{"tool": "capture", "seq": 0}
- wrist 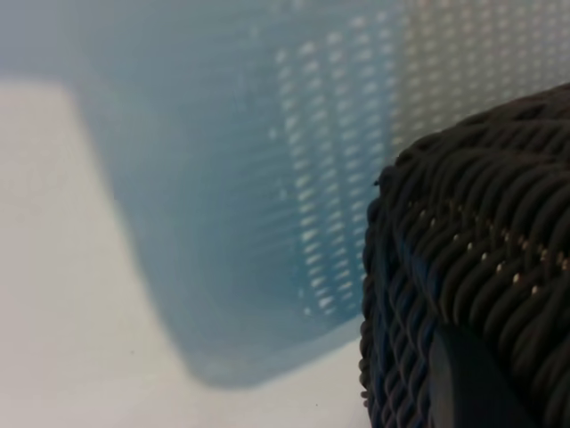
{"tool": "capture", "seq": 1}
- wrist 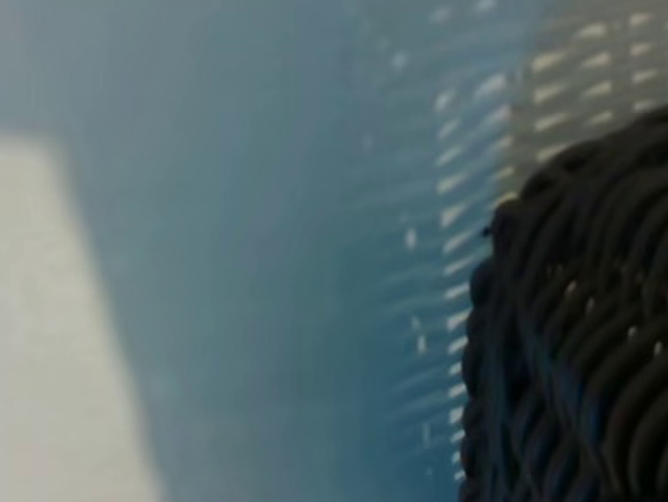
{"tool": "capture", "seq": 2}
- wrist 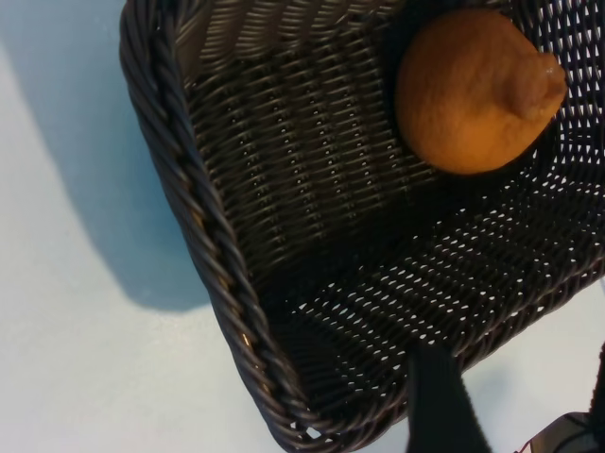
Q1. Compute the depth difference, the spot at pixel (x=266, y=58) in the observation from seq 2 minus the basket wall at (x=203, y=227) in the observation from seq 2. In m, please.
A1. approx. 0.077 metres

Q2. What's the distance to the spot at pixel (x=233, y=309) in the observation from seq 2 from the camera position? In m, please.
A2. approx. 0.180 metres

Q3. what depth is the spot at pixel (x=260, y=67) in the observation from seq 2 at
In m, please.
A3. approx. 0.248 metres

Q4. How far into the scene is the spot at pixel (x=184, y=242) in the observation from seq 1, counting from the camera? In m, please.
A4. approx. 0.140 metres

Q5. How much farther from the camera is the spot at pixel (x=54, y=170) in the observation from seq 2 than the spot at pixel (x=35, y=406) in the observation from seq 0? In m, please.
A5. 0.052 metres

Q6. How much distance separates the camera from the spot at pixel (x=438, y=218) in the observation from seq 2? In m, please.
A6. approx. 0.332 metres

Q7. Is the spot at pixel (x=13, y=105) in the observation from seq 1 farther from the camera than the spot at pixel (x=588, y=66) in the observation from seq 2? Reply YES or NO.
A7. NO

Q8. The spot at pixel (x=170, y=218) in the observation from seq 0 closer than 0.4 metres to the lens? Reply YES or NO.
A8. YES

